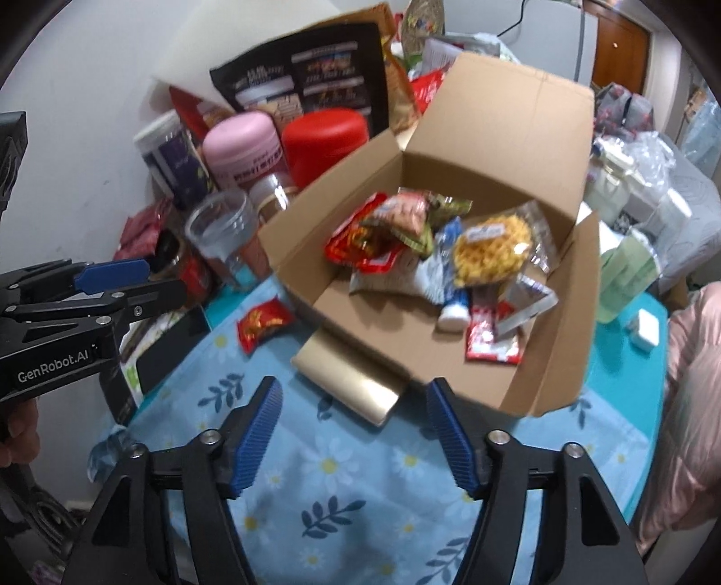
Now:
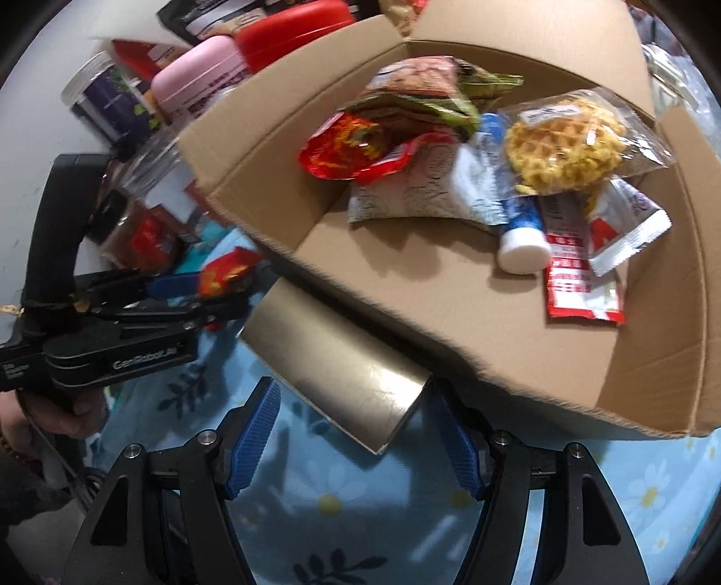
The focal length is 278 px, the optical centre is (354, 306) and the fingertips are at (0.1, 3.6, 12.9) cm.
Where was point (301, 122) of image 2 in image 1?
[328, 223]
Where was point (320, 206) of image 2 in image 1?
[330, 274]
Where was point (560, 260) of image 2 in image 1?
[479, 323]
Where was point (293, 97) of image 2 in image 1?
[327, 208]
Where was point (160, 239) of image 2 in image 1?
[201, 276]
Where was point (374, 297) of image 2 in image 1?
[361, 338]
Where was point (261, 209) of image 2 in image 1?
[298, 277]
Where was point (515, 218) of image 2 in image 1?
[450, 299]
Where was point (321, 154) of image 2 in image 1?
[337, 246]
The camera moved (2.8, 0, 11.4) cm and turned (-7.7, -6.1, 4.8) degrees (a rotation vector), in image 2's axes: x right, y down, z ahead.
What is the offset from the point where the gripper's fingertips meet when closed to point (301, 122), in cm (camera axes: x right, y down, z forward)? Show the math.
Same point in image 1: (328, 223)
Lens distortion: too large to triangulate
Depth by eye ≈ 14.6 cm
Right of the camera ≈ -3.4 cm
Down from the camera ≈ -11.7 cm
From the fingertips = (right, down, depth) − fingertips = (-3.4, -11.7, 14.6) − (0.1, 3.6, 12.9) = (-3.5, -15.3, 1.7) cm
Between the fingers? no
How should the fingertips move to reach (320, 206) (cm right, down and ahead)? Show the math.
Same point in image 1: (330, 274)
Lens distortion: too large to triangulate
Depth by eye ≈ 20.0 cm
Right of the camera ≈ -2.6 cm
Down from the camera ≈ -7.6 cm
From the fingertips = (right, down, depth) − fingertips = (-2.6, -7.6, 20.0) − (0.1, 3.6, 12.9) = (-2.7, -11.2, 7.1) cm
Between the fingers? no
